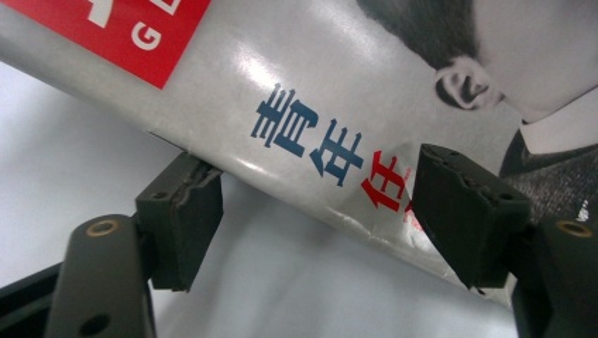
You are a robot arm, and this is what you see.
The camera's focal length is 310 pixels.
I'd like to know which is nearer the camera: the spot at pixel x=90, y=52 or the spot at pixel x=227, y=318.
In this photo, of the spot at pixel x=90, y=52 and the spot at pixel x=227, y=318, the one closer to the camera is the spot at pixel x=90, y=52.
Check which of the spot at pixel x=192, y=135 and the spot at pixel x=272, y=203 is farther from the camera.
Of the spot at pixel x=192, y=135 and the spot at pixel x=272, y=203, the one with the larger depth is the spot at pixel x=272, y=203.
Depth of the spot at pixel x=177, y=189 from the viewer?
The image puts the spot at pixel x=177, y=189 at a depth of 6.3 cm.
